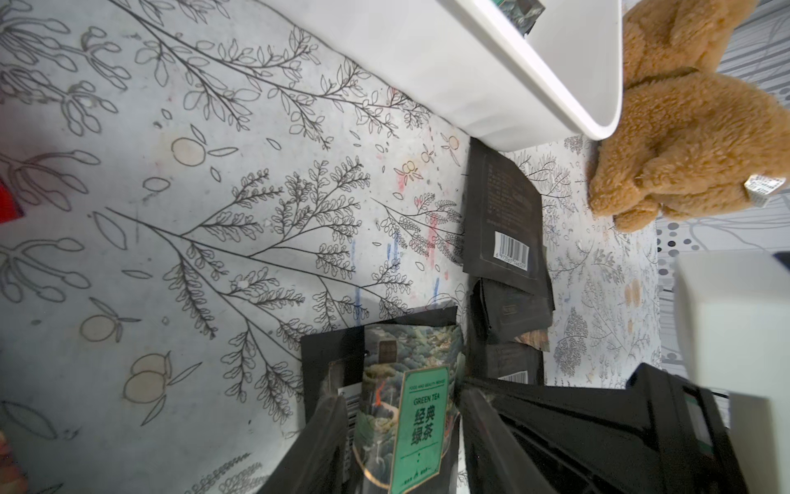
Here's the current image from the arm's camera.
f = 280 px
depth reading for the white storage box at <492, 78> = 116 mm.
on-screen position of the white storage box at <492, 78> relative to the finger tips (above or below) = Above.
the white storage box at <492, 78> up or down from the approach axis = Up.
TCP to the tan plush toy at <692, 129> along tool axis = 213 mm.
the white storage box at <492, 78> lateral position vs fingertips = Right by 39 mm.
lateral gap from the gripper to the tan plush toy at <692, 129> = Right by 271 mm.
